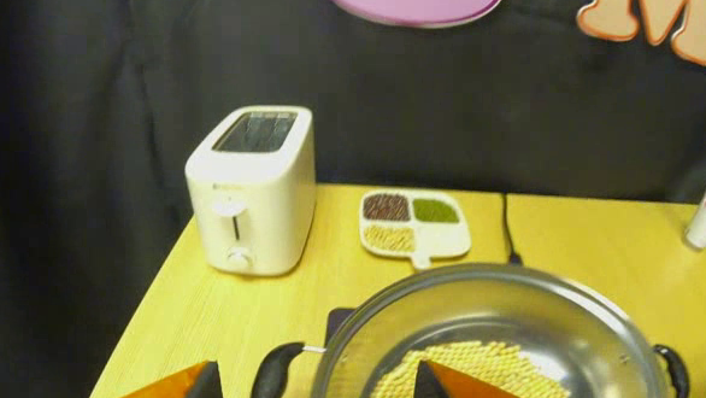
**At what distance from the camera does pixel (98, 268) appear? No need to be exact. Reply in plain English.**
I'd say 620 millimeters.

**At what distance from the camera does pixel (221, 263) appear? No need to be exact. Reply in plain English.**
I'd say 446 millimeters.

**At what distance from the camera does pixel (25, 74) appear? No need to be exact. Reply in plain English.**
I'd say 385 millimeters.

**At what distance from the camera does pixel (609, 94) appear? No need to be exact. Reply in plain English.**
I'd say 493 millimeters.

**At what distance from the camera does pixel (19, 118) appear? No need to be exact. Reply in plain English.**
I'd say 402 millimeters.

